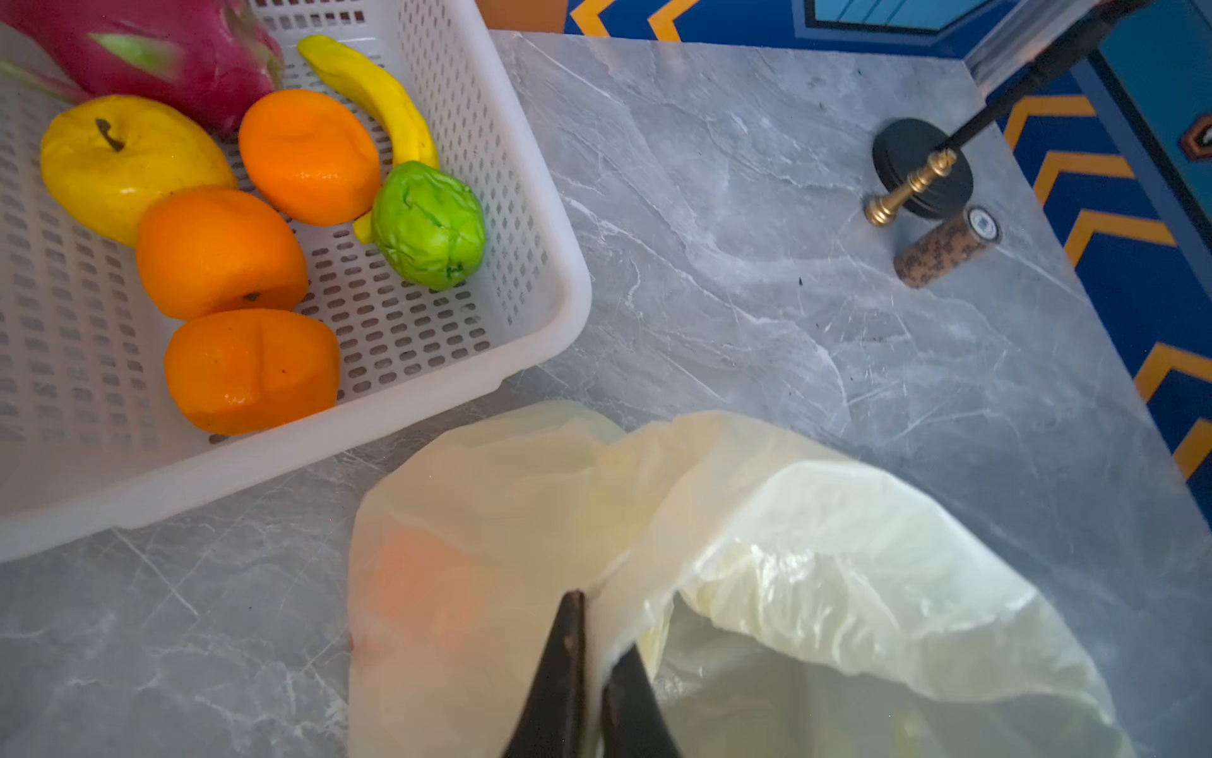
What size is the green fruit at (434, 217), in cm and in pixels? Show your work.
Physical span ≈ 6.4 cm
Endpoints: (406, 278), (453, 178)
Span in the image = √((453 - 406)² + (278 - 178)²) = 110 px
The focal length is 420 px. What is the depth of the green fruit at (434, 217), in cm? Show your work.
Depth = focal length × physical span / span in the image = 420 × 6.4 / 110 = 24.4 cm
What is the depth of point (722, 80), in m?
0.443
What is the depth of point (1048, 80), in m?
0.360
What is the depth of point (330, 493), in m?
0.258
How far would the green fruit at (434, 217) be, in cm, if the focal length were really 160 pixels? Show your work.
Depth = focal length × physical span / span in the image = 160 × 6.4 / 110 = 9.3 cm
